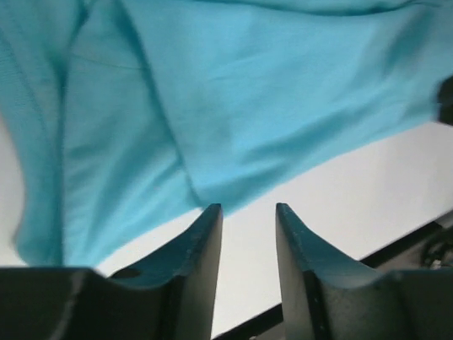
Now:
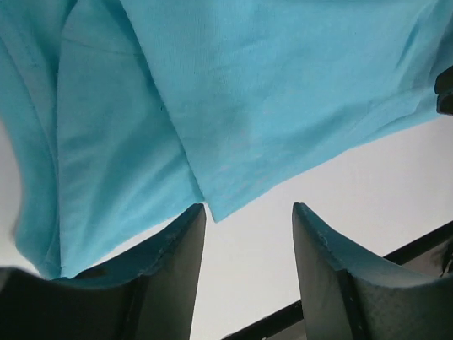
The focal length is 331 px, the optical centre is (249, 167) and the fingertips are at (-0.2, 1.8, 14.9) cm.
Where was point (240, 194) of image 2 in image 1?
[235, 198]
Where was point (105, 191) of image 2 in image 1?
[106, 198]
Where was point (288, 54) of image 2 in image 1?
[282, 66]
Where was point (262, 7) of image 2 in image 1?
[259, 23]
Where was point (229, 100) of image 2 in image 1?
[225, 109]
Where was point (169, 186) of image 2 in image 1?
[167, 191]
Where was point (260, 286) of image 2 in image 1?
[249, 286]
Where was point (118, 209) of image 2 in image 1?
[118, 214]
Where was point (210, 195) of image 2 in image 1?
[206, 198]
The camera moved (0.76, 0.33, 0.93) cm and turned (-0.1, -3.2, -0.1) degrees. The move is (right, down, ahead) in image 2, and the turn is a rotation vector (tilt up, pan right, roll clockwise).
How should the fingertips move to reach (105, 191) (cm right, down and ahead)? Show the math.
In image 1: (106, 198)
Lens distortion: small
Corrected for the turn = (106, 198) rotated by (0.1, 3.2, 0.1) degrees = (127, 197)
Shift in x = 127 - 105 = 22 px
Pixels from centre = 127 - 249 = -122 px
Depth = (focal length * move right - pixels from centre * move ahead) / shift = (331 * 0.76 - (-122) * 0.93) / 22 = (251.56 - (-113.46)) / 22 = 365.02 / 22 = 16.6 cm
Right of the camera = (x - centre x) * depth / focal length = (105 - 249) * 16.6 / 331 = -7.2 cm
Down from the camera = (y - centre y) * depth / focal length = (191 - 167) * 16.6 / 331 = 1.2 cm
Offset = (right, down, depth) - fingertips = (-7.2, 1.2, 16.6) - (-0.2, 1.8, 14.9) = (-7.0, -0.6, 1.7) cm
Between the fingers? no
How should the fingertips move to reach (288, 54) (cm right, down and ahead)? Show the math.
In image 1: (282, 66)
Lens distortion: small
Corrected for the turn = (282, 66) rotated by (0.1, 3.2, 0.1) degrees = (301, 65)
Shift in x = 301 - 288 = 13 px
Pixels from centre = 301 - 249 = 52 px
Depth = (focal length * move right - pixels from centre * move ahead) / shift = (331 * 0.76 - 52 * 0.93) / 13 = (251.56 - 48.36) / 13 = 203.2 / 13 = 15.6 cm
Right of the camera = (x - centre x) * depth / focal length = (288 - 249) * 15.6 / 331 = 1.8 cm
Down from the camera = (y - centre y) * depth / focal length = (54 - 167) * 15.6 / 331 = -5.3 cm
Offset = (right, down, depth) - fingertips = (1.8, -5.3, 15.6) - (-0.2, 1.8, 14.9) = (2.0, -7.1, 0.7) cm
Between the fingers? no
